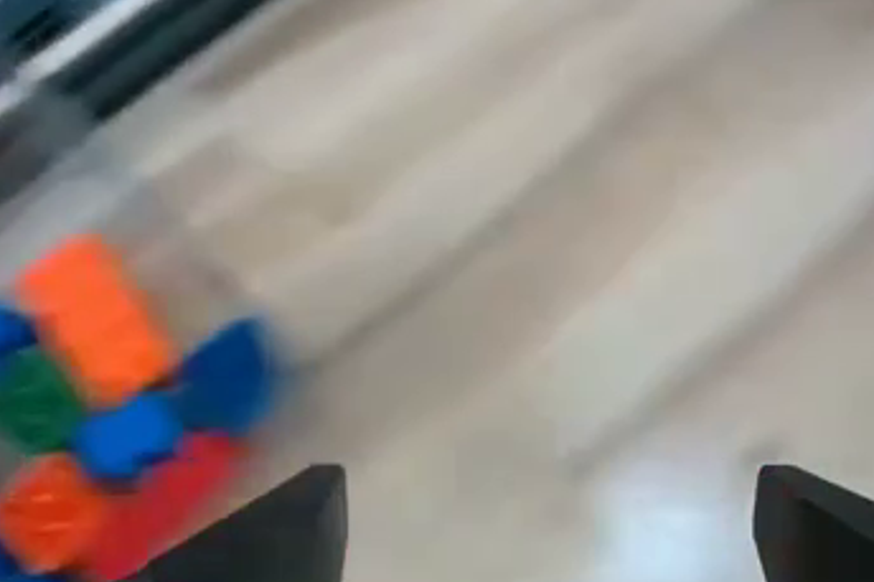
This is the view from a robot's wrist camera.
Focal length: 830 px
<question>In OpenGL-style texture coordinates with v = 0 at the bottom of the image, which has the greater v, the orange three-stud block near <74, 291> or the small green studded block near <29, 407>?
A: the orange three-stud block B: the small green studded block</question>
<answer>A</answer>
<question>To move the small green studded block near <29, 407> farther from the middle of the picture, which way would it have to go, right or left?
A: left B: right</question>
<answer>A</answer>
